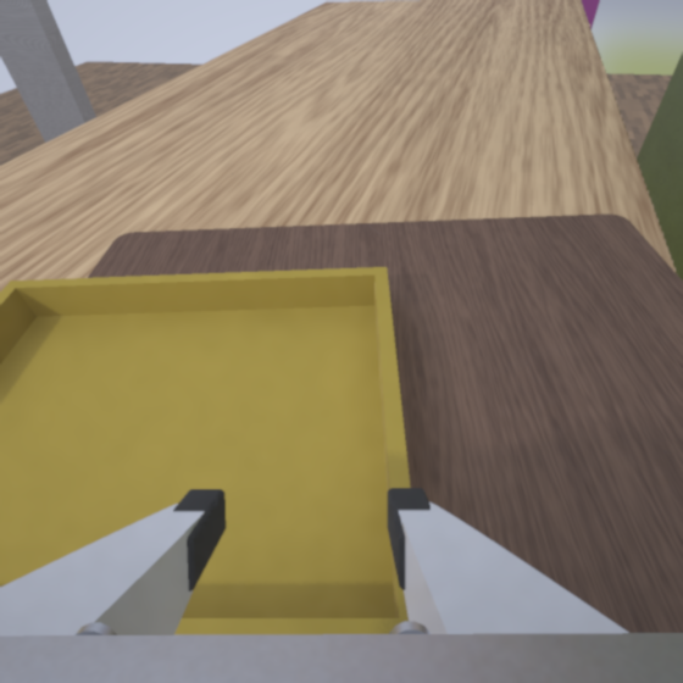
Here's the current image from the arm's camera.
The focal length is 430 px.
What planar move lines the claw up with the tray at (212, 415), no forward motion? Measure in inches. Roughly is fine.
Needs 2 in left and 0 in up to point at the tray.
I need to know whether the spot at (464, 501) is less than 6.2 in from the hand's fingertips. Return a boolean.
True
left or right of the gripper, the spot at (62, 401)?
The spot at (62, 401)? left.
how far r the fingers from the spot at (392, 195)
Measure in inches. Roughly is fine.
Looks like 12 in.
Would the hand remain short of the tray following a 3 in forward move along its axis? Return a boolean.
True
